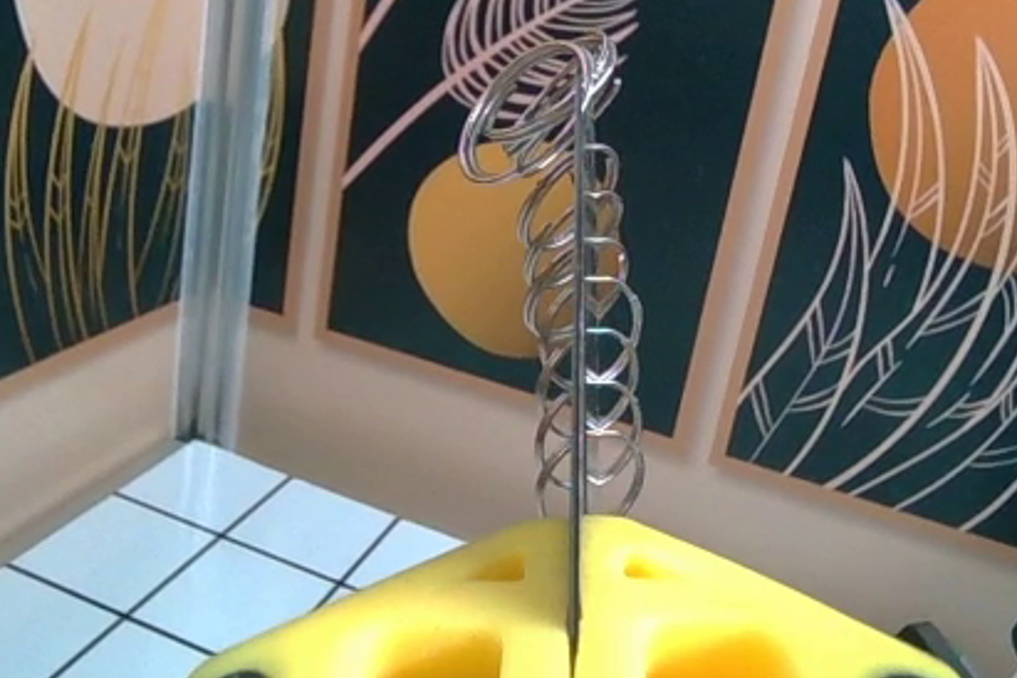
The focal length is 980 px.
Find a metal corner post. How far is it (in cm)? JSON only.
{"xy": [214, 369], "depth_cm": 86.3}
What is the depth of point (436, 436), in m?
0.830
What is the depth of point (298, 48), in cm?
79.3
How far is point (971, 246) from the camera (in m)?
0.666
